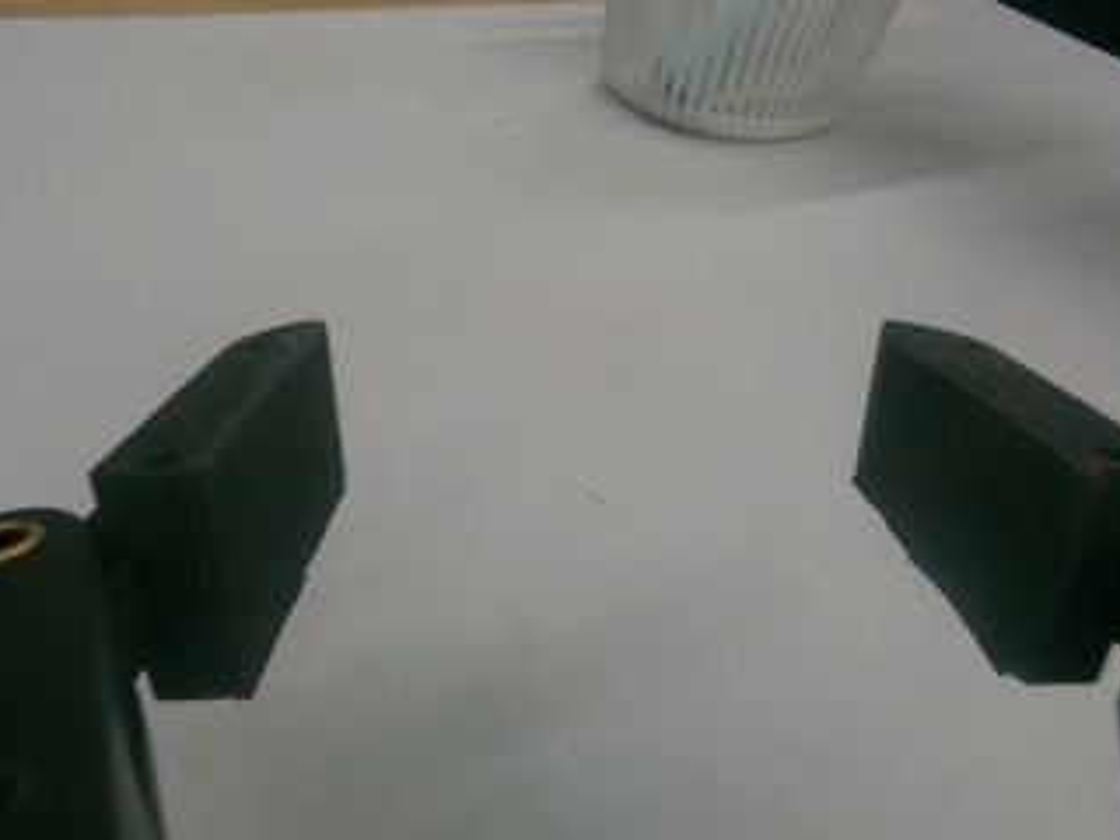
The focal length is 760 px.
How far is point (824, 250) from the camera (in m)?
0.29
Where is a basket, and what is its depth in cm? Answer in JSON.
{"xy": [750, 82], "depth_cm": 32.2}
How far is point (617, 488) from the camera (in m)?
0.19
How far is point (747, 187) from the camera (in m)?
0.32
